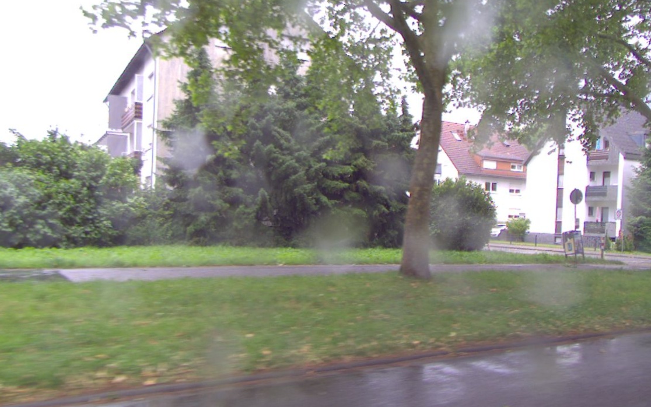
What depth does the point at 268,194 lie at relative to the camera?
27.3 meters

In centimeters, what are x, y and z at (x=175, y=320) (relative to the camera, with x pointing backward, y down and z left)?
(-705, 141, 187)

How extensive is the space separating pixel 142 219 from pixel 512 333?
800 inches

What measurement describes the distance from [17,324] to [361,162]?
23585 mm

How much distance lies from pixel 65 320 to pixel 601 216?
49190 millimetres

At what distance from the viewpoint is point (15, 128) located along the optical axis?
77.1ft

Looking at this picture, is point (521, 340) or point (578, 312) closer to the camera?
point (521, 340)

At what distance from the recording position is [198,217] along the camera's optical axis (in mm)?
25135

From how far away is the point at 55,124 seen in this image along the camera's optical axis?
79.8 ft

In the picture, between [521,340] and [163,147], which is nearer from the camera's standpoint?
[521,340]

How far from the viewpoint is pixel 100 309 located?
738cm

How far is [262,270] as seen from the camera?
12030mm

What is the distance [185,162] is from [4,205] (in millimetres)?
8118

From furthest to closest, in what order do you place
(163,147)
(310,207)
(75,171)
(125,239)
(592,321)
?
1. (163,147)
2. (310,207)
3. (125,239)
4. (75,171)
5. (592,321)

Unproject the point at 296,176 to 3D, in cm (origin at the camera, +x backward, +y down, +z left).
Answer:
(-2672, -117, 136)

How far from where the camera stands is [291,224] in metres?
27.9

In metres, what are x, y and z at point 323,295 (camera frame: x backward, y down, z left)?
(-9.36, 1.45, 0.04)

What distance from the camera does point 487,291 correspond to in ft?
35.2

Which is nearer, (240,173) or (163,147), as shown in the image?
(240,173)

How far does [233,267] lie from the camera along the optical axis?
13.4 meters

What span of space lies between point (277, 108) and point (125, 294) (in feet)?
66.2

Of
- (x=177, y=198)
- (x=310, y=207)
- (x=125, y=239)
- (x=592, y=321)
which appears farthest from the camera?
(x=310, y=207)

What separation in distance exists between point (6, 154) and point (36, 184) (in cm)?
291
